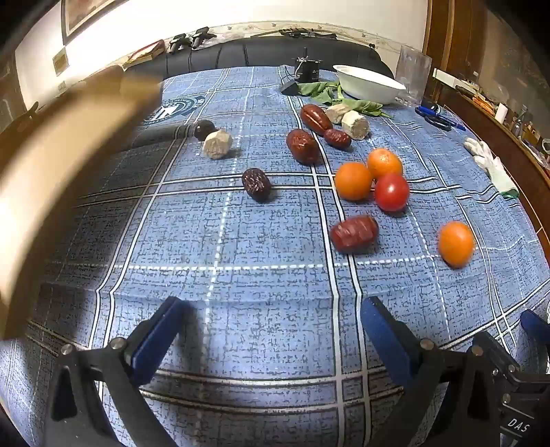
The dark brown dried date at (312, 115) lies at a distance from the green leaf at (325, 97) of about 135 mm.
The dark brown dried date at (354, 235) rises 17 mm from the table.
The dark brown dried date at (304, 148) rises 22 mm from the table.
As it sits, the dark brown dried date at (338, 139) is 16 mm tall.
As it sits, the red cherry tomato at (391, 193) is 25 mm tall.
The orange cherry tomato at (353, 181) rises 21 mm from the table.
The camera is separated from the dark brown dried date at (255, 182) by 147 mm.
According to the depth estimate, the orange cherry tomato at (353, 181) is 144 mm from the camera.
